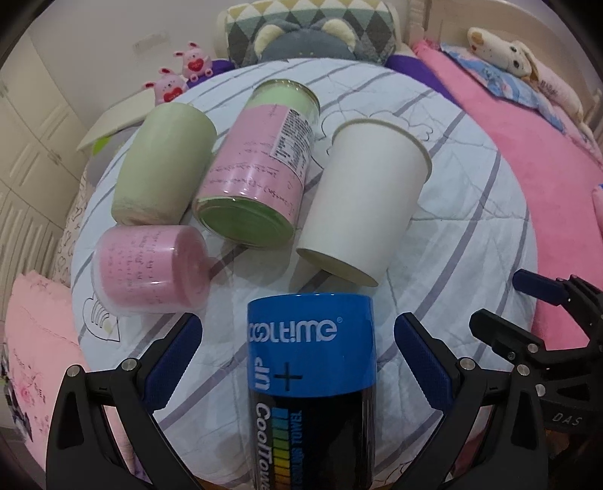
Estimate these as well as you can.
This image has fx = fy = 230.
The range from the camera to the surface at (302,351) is 8cm.
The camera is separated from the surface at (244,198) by 11cm.
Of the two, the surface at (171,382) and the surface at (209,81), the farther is the surface at (209,81).
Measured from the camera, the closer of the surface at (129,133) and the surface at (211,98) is the surface at (211,98).
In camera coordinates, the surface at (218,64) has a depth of 64cm.
